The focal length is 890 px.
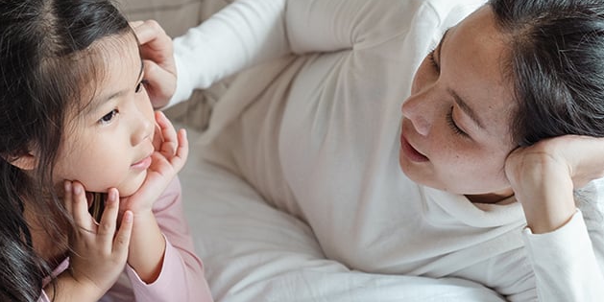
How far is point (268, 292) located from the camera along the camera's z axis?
1.01 metres

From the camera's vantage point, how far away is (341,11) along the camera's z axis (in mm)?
1105

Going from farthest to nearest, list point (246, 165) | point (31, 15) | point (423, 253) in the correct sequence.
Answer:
point (246, 165) → point (423, 253) → point (31, 15)

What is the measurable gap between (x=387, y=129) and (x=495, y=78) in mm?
221

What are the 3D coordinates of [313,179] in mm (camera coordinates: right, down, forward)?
(14, 35, 1099)

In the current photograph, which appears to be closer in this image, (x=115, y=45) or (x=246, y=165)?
(x=115, y=45)

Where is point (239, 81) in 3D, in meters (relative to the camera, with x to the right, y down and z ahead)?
(-0.09, -0.10, 1.25)

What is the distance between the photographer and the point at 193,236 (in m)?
1.13

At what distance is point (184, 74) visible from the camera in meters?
1.09

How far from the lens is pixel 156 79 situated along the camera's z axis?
1.01 meters

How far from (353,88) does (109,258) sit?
0.36 meters

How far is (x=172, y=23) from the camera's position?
4.53ft

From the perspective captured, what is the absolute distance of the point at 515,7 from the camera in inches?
31.9

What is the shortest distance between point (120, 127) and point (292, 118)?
0.37 metres

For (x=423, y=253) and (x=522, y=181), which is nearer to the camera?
(x=522, y=181)

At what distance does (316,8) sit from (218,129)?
0.24m

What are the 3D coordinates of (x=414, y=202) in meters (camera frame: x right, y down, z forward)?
(0.13, 0.06, 1.01)

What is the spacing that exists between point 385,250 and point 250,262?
161 millimetres

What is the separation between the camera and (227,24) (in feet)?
3.80

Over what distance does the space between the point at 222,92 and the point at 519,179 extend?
1.95 ft

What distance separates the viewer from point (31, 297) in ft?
2.80

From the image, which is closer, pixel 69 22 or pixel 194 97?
pixel 69 22

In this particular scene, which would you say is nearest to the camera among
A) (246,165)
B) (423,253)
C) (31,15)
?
(31,15)
